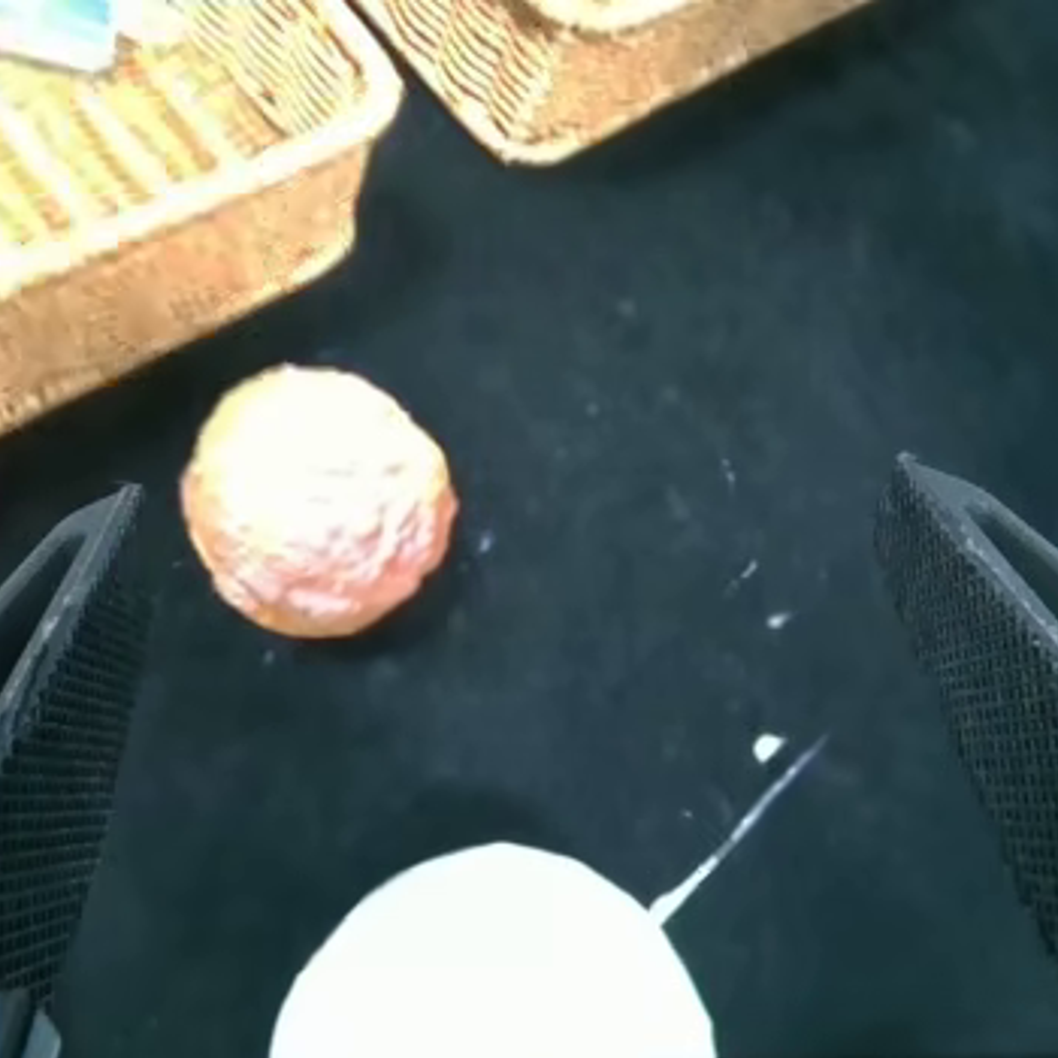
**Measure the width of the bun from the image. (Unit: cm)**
7.4 centimetres

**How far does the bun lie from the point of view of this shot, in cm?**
24.7 centimetres

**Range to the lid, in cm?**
22.6 centimetres

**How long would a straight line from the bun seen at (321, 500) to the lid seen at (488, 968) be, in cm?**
11.9 centimetres

